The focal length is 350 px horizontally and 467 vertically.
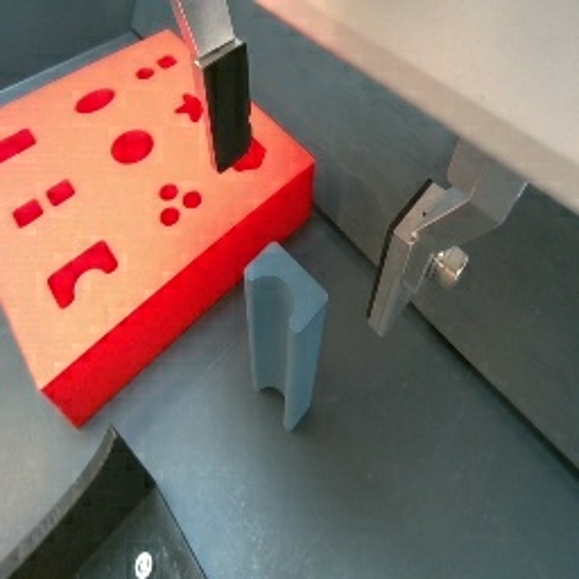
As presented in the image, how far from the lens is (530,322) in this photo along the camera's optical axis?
9.41 inches

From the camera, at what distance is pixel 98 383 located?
23.2 cm

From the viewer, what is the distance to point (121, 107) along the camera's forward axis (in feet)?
1.051

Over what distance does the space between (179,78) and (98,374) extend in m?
0.230

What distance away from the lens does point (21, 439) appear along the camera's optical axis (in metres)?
0.235

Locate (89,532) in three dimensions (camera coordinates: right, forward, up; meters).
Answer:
(-0.103, 0.185, -0.097)

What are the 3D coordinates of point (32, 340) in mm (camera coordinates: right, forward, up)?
(-152, 212, -23)

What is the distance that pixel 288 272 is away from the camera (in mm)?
176

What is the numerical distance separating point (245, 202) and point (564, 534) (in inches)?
10.46

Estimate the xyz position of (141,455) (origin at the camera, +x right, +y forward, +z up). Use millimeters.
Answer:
(-94, 233, -83)

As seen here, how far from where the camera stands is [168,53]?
36.5 centimetres

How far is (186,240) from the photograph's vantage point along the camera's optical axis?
25.0 cm

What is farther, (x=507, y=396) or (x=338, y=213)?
(x=338, y=213)

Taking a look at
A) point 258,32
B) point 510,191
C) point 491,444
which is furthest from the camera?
point 258,32

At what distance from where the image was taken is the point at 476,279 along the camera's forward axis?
0.844ft

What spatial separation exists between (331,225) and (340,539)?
19.7 centimetres

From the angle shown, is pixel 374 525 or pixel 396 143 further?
pixel 396 143

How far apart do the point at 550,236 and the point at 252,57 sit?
0.295m

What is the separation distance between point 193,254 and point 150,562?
0.142m

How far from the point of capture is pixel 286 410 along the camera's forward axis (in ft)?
0.733

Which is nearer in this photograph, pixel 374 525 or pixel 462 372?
pixel 374 525

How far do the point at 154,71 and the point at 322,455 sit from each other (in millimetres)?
313

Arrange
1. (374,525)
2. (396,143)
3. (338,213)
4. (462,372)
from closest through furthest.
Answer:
1. (374,525)
2. (462,372)
3. (396,143)
4. (338,213)
